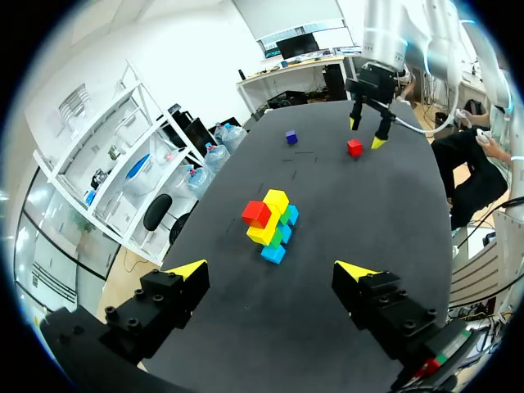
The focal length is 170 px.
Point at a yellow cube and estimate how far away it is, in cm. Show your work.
Position in the image: (275, 196)
Opposite edges: (267, 192), (286, 206)
Apparent size = √((286 - 267)² + (206 - 192)²) = 24 px
Real size ≈ 4.1 cm
Depth = focal length × real size / apparent size = 170 × 4.1 / 24 = 29.0 cm
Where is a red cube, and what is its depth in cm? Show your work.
Position in the image: (257, 213)
Opposite edges: (250, 226), (262, 202)
Apparent size = √((262 - 250)² + (226 - 202)²) = 27 px
Real size ≈ 4.0 cm
Depth = focal length × real size / apparent size = 170 × 4.0 / 27 = 25.2 cm
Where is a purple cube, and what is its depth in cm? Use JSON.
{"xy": [291, 138], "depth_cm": 52.0}
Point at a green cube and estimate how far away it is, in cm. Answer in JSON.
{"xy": [277, 237], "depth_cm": 29.3}
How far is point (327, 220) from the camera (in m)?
0.33
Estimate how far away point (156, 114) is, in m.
1.55
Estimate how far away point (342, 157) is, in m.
0.41
